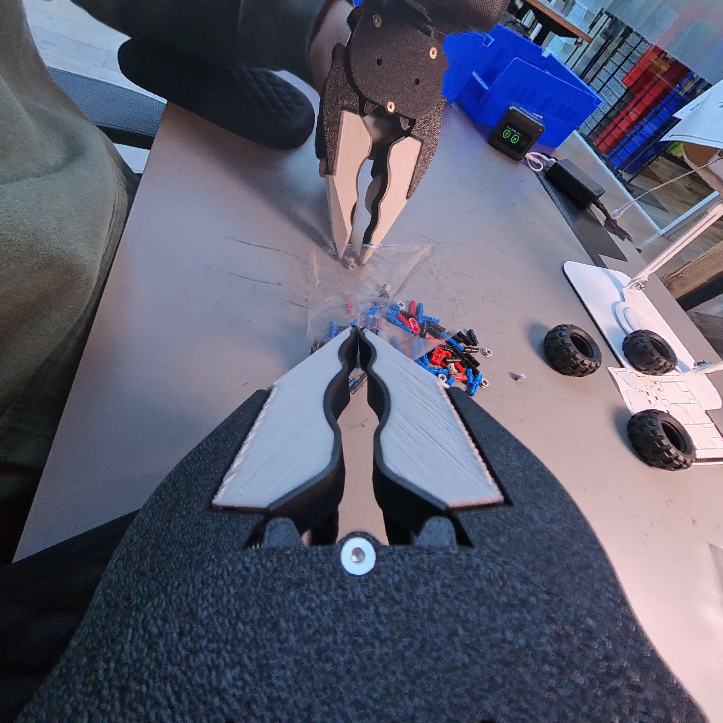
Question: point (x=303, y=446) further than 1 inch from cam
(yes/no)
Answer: yes

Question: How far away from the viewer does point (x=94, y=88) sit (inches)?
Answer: roughly 13.9 inches

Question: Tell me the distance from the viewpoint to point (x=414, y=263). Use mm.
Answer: roughly 277 millimetres

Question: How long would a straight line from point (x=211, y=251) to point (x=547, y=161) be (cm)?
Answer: roughly 68.2 centimetres

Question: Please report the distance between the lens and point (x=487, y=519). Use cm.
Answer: roughly 6.1 centimetres

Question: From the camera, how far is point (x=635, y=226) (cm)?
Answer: roughly 300.6 centimetres

